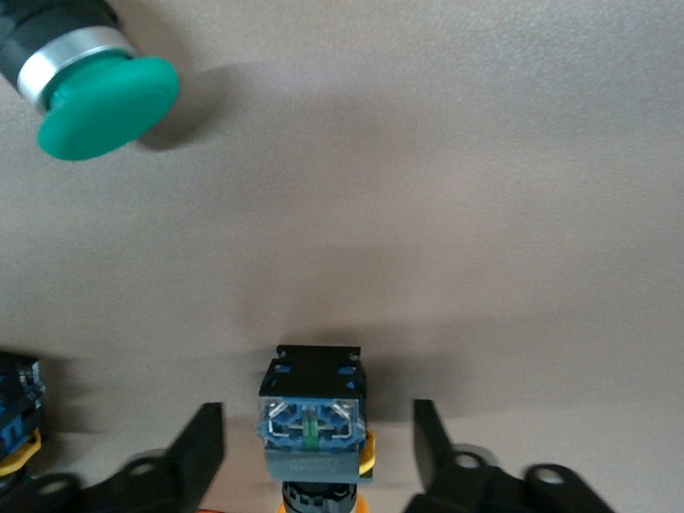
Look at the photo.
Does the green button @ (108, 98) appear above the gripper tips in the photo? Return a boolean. True
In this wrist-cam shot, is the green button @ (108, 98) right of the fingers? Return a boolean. False
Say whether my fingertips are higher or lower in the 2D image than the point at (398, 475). Higher
